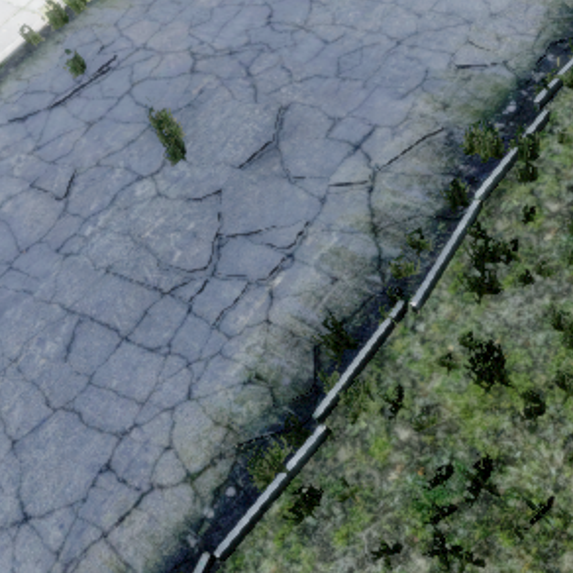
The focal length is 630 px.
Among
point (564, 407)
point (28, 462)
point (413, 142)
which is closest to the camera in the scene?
point (564, 407)

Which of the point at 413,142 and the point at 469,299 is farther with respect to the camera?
the point at 413,142

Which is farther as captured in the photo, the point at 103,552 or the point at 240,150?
the point at 240,150

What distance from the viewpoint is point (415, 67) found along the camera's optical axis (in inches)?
333

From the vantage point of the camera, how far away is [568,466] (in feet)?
16.7

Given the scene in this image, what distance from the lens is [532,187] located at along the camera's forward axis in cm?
678

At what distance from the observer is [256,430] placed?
6276mm

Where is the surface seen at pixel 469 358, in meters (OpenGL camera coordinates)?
(1.83, -0.71, -5.96)

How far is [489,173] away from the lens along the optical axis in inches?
279

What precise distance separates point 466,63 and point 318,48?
7.53 feet

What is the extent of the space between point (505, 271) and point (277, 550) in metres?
3.54

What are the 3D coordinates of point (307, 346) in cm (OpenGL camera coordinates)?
(25, -63, -654)

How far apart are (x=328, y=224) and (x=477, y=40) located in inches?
133

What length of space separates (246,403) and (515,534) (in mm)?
2919

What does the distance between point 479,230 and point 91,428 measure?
4692 millimetres

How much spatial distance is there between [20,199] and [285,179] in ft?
13.1

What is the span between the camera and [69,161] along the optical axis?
9.75 metres

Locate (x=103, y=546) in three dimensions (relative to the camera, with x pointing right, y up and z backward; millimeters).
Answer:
(-1705, -2506, -6268)

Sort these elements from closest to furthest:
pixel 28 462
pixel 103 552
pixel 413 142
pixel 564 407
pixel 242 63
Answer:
pixel 564 407
pixel 103 552
pixel 28 462
pixel 413 142
pixel 242 63

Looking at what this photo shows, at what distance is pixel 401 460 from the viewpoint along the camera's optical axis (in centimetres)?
566

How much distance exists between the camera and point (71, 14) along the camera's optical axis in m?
12.1

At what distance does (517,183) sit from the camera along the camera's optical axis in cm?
688

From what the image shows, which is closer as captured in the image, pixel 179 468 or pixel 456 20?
pixel 179 468
